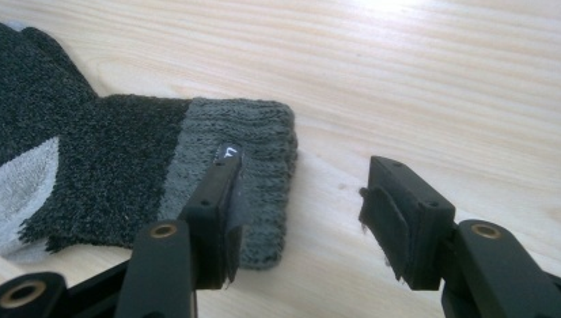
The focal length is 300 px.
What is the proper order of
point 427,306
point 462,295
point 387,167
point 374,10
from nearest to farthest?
point 462,295
point 387,167
point 427,306
point 374,10

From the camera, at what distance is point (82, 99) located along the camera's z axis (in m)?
0.212

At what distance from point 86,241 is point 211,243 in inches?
5.84

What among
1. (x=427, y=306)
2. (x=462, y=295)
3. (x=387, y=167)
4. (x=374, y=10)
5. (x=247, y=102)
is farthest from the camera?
(x=374, y=10)

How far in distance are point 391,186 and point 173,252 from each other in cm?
6.3

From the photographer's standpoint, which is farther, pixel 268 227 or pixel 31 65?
pixel 31 65

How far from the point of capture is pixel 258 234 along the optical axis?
0.160 metres

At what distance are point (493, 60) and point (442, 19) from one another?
0.044 metres

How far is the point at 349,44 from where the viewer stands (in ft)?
0.680

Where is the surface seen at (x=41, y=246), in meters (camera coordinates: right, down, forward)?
(-0.151, 0.055, 0.184)

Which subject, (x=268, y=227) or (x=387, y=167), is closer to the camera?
(x=387, y=167)

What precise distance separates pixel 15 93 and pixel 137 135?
0.370 ft

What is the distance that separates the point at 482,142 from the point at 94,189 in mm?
234

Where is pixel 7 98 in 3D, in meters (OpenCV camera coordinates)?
(-0.203, -0.045, 0.216)

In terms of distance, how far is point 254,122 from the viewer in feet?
0.572

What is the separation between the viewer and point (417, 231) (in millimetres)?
75

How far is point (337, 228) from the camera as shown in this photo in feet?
0.553

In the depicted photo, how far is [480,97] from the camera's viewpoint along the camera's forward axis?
180mm

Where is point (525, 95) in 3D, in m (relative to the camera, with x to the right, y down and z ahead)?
(0.146, -0.038, 0.176)

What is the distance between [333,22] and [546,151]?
154 mm

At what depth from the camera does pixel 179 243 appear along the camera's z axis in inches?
2.49

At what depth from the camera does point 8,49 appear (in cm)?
22.9

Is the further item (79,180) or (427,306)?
(79,180)
